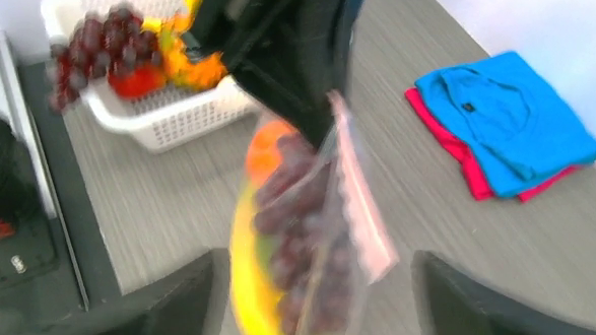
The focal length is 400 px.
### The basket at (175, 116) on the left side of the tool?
Yes.

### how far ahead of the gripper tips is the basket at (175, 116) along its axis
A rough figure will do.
30 cm.

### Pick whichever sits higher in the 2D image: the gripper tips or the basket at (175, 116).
The basket at (175, 116).

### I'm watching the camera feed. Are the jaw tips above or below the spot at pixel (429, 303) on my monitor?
Above.

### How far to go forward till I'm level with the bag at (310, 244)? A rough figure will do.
7 cm.

